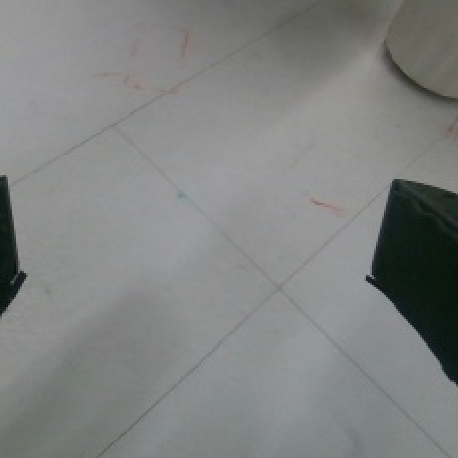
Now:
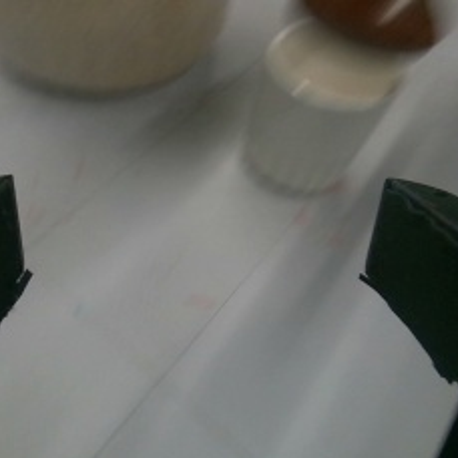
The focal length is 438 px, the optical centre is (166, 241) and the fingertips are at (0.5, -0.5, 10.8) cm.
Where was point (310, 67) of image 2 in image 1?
out of view
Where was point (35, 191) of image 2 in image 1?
[131, 62]
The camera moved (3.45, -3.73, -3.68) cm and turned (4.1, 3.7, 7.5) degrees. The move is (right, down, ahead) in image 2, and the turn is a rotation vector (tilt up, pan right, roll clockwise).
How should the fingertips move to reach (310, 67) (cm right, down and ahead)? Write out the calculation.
Match in image 1: out of view, so can't triangulate
Estimated depth ≈ 21.2 cm
Right of the camera = (x - centre x) * depth / focal length = (310 - 166) * 21.2 / 438 = 7.0 cm
Down from the camera = (y - centre y) * depth / focal length = (67 - 241) * 21.2 / 438 = -8.4 cm
Offset = (right, down, depth) - fingertips = (7.0, -8.4, 21.2) - (0.5, -0.5, 10.8) = (6.5, -7.9, 10.4) cm
If I closed now, would that point be between the fingertips? no
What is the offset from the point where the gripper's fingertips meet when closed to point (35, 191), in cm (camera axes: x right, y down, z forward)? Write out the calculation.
Match in image 1: (131, 62)
Lens distortion: small
With the camera's turn undone = (131, 62) rotated by (-4.1, -3.7, -7.5) degrees = (83, 104)
Parallax in y = 104 - 191 = -87 px
Pixels from centre = 104 - 241 = -137 px
Depth = (focal length * move down - pixels from centre * move ahead) / parallax = (438 * (-3.73) - (-137) * (-3.68)) / (-87) = (-1633.74 - 504.16) / (-87) = -2137.9 / (-87) = 24.6 cm
Right of the camera = (x - centre x) * depth / focal length = (35 - 166) * 24.6 / 438 = -7.4 cm
Down from the camera = (y - centre y) * depth / focal length = (191 - 241) * 24.6 / 438 = -2.8 cm
Offset = (right, down, depth) - fingertips = (-7.4, -2.8, 24.6) - (0.5, -0.5, 10.8) = (-7.9, -2.3, 13.8) cm
If I closed now, would that point be between the fingertips? no
